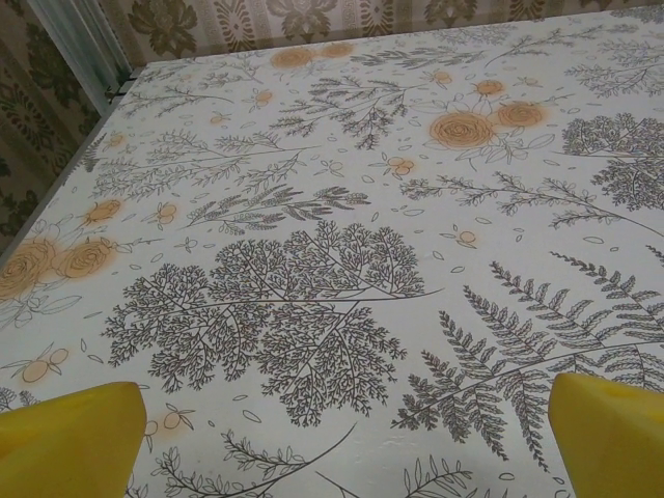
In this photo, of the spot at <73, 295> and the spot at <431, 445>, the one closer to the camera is the spot at <431, 445>.
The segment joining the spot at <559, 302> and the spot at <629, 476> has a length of 118 millimeters.
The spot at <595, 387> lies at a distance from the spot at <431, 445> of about 81 millimeters.
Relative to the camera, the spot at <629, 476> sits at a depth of 69 millimeters.
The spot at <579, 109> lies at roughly 261 millimeters from the camera.
